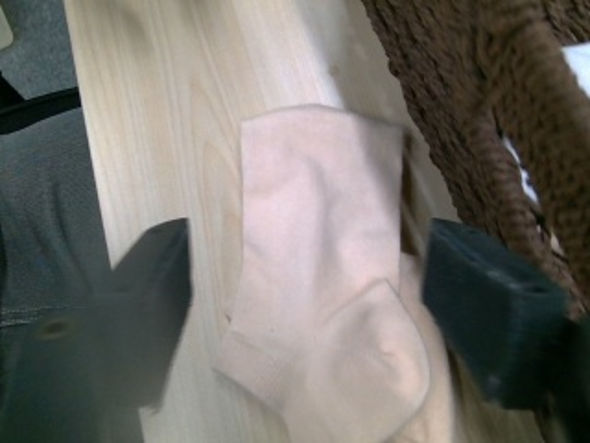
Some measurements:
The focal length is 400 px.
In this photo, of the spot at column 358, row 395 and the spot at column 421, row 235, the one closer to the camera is the spot at column 358, row 395.
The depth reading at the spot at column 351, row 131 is 20.3 cm.
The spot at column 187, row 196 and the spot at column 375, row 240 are 10.4 cm apart.
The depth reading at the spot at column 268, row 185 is 20.2 cm.
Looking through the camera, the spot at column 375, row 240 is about 19.1 cm away.
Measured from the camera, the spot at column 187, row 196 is 22.0 cm away.
